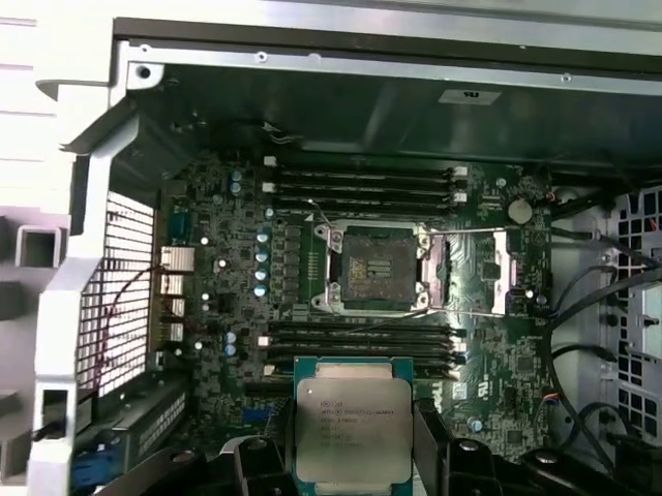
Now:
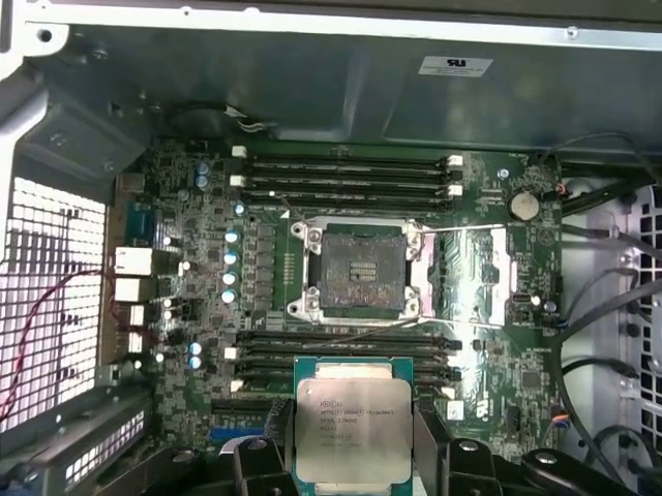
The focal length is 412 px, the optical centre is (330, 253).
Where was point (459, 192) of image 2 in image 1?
[464, 199]
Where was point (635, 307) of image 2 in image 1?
[614, 300]
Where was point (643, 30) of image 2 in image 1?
[621, 78]
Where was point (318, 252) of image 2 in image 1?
[339, 251]
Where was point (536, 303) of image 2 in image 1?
[529, 296]
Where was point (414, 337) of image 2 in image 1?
[423, 326]
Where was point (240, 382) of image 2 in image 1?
[272, 367]
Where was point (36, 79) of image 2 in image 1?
[131, 106]
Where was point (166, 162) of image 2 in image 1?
[201, 169]
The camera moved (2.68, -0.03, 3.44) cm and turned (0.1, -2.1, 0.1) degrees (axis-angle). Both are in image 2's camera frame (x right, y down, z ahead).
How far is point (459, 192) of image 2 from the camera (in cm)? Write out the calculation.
In image 1: (464, 199)
Lens distortion: small
Corrected for the turn = (464, 199) rotated by (-0.1, 2.1, -0.1) degrees = (481, 199)
Disparity in x = 481 - 459 = 22 px
Pixels from centre = 481 - 330 = 151 px
Depth = (focal length · move right - pixels from centre · move ahead) / disparity = (412 · 2.68 - 151 · 3.44) / 22 = (1104.16 - 519.44) / 22 = 584.72 / 22 = 26.6 cm
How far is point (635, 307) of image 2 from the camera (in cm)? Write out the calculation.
In image 1: (614, 300)
Lens distortion: small
Corrected for the turn = (614, 300) rotated by (-0.1, 2.1, -0.1) degrees = (637, 301)
Disparity in y = 301 - 307 = -6 px, too small to triangulate
Depth by eye ≈ 29.4 cm
